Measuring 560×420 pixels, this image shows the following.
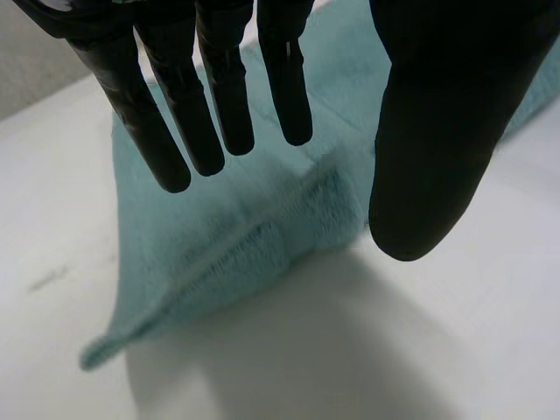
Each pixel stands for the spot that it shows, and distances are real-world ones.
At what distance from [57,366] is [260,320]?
7.34 inches

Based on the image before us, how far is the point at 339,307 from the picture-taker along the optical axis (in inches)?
11.94

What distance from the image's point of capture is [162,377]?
0.289m

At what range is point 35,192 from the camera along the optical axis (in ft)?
1.473

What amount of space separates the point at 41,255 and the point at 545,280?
0.496 metres

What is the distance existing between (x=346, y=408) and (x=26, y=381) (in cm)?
27.6

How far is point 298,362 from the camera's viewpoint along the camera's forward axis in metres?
0.282

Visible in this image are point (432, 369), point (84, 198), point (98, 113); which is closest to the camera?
point (432, 369)

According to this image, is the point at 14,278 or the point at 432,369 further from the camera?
the point at 14,278

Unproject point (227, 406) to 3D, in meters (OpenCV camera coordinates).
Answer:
(-0.042, 0.154, 0.271)

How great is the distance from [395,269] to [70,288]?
1.064 ft

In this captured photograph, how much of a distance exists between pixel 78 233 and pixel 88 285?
0.077 meters

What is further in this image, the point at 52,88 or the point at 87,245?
the point at 52,88

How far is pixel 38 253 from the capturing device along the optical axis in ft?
1.258

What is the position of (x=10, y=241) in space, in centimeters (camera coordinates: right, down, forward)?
(-31.9, 3.3, 40.1)

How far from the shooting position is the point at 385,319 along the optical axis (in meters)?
0.291

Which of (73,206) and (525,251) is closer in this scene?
(525,251)

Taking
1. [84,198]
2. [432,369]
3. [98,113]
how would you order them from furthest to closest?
[98,113]
[84,198]
[432,369]

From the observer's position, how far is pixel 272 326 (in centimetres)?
30.2

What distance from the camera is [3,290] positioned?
359mm

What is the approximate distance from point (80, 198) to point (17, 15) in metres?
0.396

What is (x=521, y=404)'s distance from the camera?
23.9 cm

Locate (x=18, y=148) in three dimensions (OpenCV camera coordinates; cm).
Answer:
(-40.1, -9.9, 52.0)
